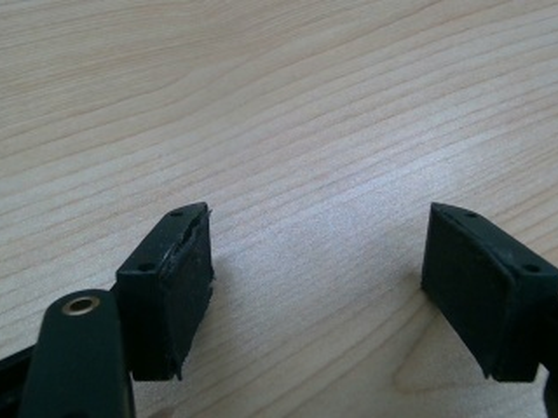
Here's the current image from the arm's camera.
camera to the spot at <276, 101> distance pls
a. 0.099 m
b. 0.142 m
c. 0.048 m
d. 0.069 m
b.
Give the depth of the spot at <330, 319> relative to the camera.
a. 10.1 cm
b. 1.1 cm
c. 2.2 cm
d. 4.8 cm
a.
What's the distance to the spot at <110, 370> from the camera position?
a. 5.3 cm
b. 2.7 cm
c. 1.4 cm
a.
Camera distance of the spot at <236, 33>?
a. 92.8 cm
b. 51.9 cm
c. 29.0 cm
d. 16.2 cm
d.
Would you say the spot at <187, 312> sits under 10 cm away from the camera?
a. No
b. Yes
b.
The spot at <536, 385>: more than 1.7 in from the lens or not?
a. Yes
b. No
a.
